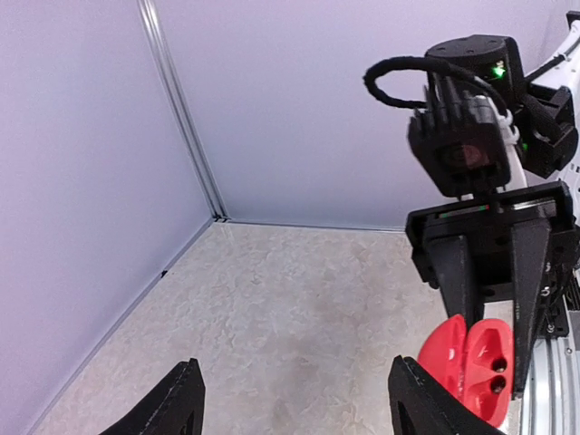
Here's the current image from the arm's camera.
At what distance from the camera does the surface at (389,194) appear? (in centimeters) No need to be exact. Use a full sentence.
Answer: The estimated depth of the surface at (389,194) from the camera is 67 centimeters.
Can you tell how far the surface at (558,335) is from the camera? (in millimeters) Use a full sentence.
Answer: The depth of the surface at (558,335) is 319 millimeters.
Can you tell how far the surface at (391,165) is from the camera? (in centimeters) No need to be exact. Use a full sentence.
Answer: The distance from the camera to the surface at (391,165) is 63 centimeters.
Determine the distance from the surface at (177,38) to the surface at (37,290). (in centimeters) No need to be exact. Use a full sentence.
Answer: The surface at (177,38) and the surface at (37,290) sit about 62 centimeters from each other.
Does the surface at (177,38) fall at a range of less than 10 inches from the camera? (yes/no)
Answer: no
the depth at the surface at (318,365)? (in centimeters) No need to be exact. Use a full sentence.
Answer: From the viewpoint of this photo, the surface at (318,365) is 42 centimeters away.
